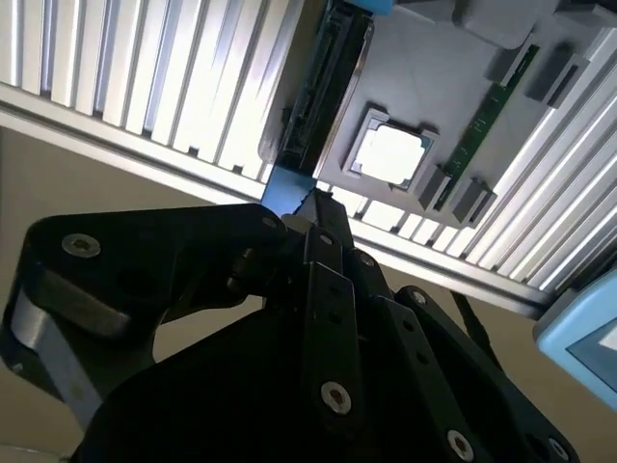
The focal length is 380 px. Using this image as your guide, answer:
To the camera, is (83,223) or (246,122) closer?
(83,223)

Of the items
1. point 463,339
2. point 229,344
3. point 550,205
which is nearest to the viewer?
point 229,344

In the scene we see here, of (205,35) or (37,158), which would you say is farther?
(37,158)

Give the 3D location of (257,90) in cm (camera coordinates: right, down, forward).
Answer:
(-3.8, -11.0, 30.2)

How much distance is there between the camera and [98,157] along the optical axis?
335 mm

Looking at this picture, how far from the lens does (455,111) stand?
0.299m

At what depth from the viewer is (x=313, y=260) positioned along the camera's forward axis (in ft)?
0.353

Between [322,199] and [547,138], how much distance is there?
254mm

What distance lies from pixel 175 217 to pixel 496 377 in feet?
0.293

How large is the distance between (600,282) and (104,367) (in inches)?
16.64

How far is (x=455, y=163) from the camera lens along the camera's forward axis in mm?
310

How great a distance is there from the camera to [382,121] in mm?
298

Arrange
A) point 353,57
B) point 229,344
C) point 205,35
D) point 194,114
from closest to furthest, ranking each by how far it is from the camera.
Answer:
point 229,344 → point 353,57 → point 205,35 → point 194,114

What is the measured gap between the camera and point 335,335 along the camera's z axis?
80 millimetres

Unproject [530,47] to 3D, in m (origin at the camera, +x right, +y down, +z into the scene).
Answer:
(0.155, -0.125, 0.261)

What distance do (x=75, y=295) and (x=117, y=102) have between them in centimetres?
29.4

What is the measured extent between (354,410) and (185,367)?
0.100 feet

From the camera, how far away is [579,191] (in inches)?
13.35

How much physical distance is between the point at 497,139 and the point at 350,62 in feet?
0.702

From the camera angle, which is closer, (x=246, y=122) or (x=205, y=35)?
(x=205, y=35)

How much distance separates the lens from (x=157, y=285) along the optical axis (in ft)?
0.245

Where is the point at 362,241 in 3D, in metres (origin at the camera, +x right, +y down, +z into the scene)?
(0.055, 0.012, 0.379)

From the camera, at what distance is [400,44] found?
0.903 feet
